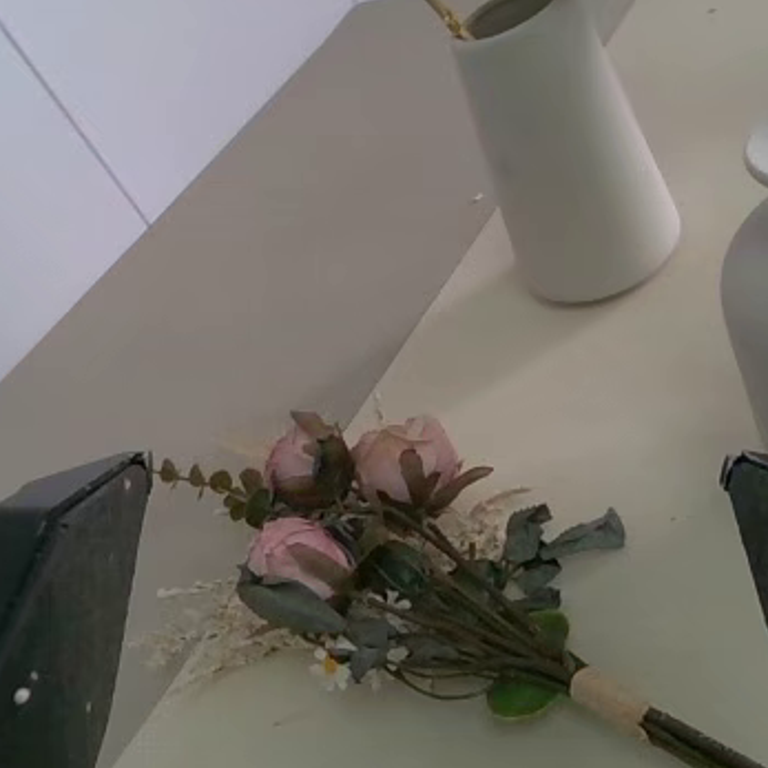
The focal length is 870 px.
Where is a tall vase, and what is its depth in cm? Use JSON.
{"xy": [580, 191], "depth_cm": 38.4}
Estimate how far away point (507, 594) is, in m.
0.327
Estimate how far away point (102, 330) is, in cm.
69.1
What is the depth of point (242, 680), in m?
0.365
